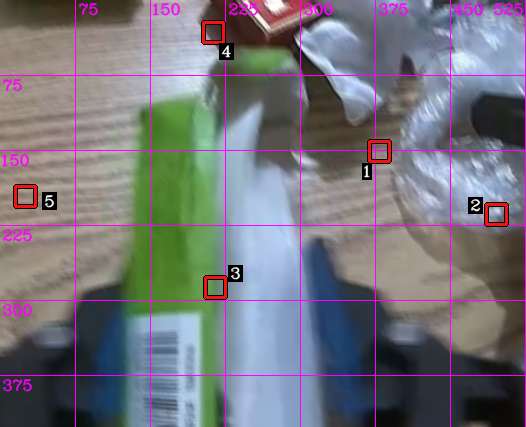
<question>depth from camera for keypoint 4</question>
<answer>Its depth is about 18.1 centimeters.</answer>
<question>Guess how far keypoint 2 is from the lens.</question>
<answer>Maybe 15.2 centimeters.</answer>
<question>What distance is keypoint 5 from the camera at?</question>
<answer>Depth: 13.5 centimeters.</answer>
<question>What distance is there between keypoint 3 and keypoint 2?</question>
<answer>About 11.7 centimeters, straight-line.</answer>
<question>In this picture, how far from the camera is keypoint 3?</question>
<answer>8.9 centimeters from the camera.</answer>
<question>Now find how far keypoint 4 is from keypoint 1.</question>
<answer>roughly 8.8 centimeters</answer>
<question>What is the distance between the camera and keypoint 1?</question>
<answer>16.4 centimeters.</answer>
